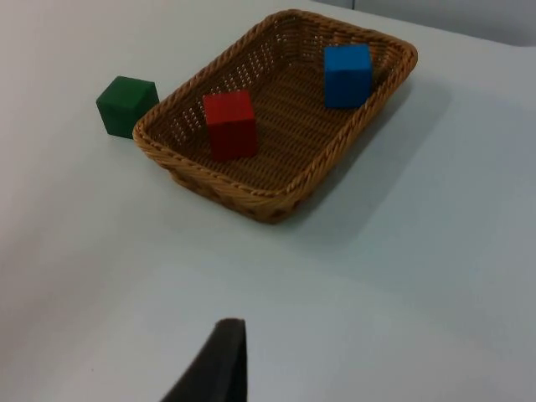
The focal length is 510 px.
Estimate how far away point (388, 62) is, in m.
0.597
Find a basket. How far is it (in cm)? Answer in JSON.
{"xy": [276, 62], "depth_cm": 64.9}
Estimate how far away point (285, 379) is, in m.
0.399
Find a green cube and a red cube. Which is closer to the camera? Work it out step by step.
Green cube: at (127, 98), depth ≈ 56.9 cm
Red cube: at (229, 115), depth ≈ 51.7 cm
Compare the depths: 51.7 < 56.9
Closer: red cube
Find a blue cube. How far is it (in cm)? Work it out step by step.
Position in the image: (347, 63)
Endpoints: (348, 45), (348, 107)
Span in pixels = 107 - 45 = 62 px
True span ≈ 6.8 cm
Distance from the camera = focal length · true span / span in pixels = 510 · 6.8 / 62 = 55.9 cm
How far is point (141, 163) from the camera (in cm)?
56.9
